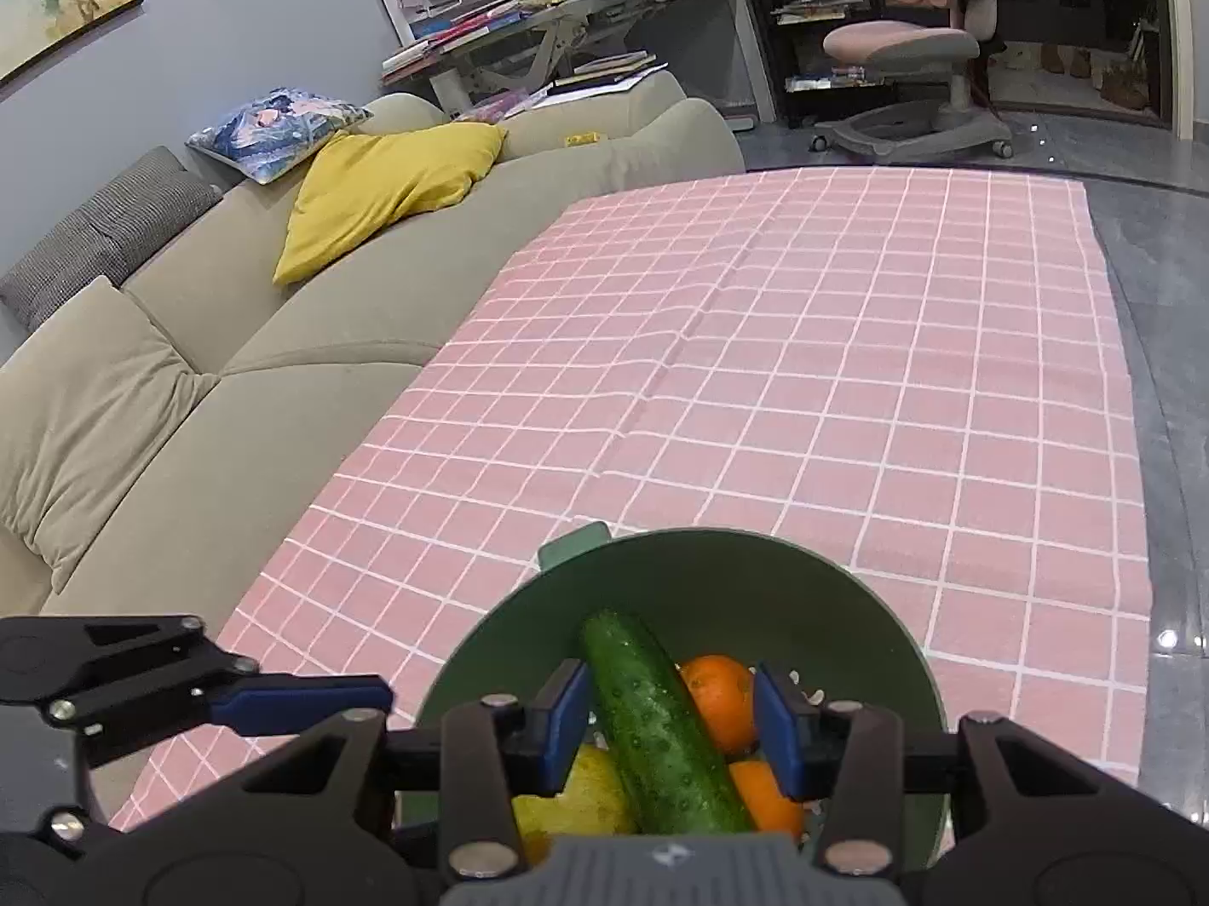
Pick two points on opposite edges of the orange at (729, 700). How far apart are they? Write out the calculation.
True size ~ 4.3 cm
Edge pixels: (707, 655), (751, 746)
Size in pixels = sqrt((751 - 707)**2 + (746 - 655)**2) = 101 px
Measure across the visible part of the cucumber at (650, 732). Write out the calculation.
True size ~ 3.5 cm
Edge pixels: (611, 751), (697, 711)
Size in pixels = sqrt((697 - 611)**2 + (751 - 711)**2) = 95 px
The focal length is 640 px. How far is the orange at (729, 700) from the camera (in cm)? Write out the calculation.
Distance = focal length * true size / size in pixels = 640 * 4.3 / 101 = 27.2 cm
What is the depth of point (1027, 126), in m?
1.717
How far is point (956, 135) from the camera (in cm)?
150.3
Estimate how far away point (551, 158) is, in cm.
102.8
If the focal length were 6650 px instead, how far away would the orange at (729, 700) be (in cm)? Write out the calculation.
Distance = focal length * true size / size in pixels = 6650 * 4.3 / 101 = 283.1 cm
